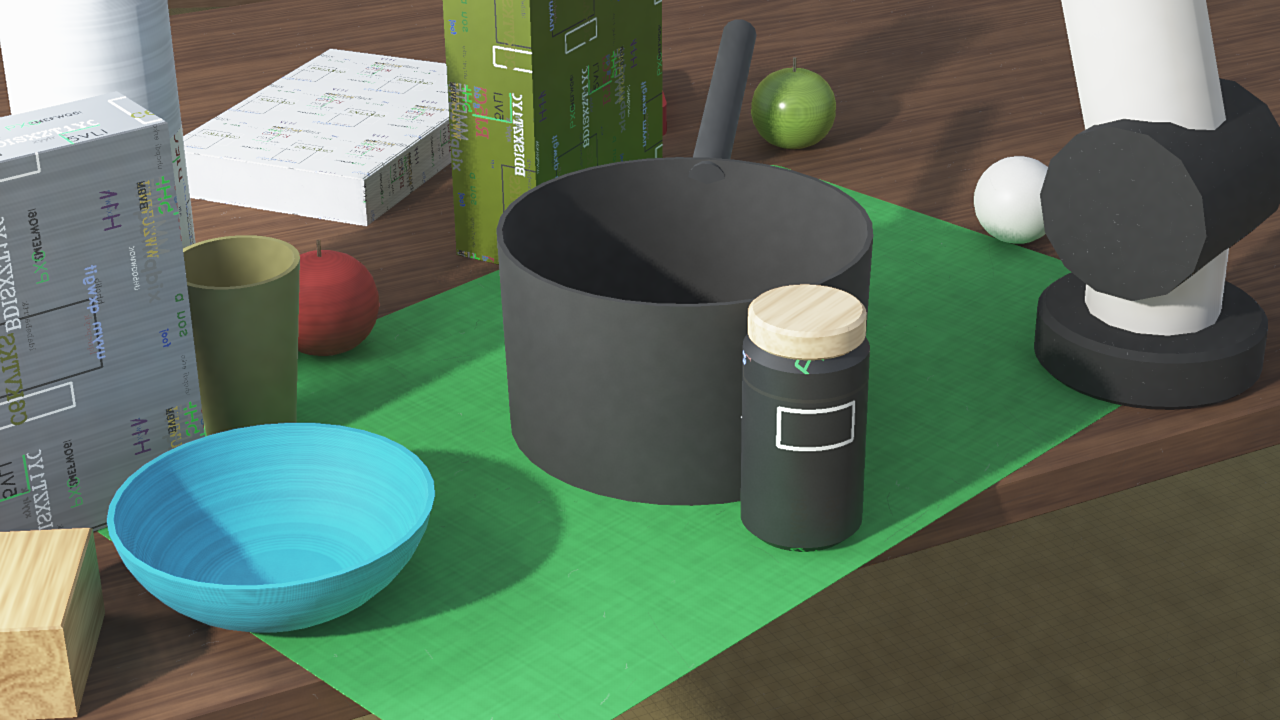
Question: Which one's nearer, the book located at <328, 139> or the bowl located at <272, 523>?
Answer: The bowl.

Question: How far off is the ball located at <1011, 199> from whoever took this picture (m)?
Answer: 1.3 m.

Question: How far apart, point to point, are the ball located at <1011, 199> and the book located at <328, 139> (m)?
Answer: 0.5 m.

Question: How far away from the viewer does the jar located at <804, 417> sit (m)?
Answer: 1.0 m.

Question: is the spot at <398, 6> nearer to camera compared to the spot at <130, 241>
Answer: No.

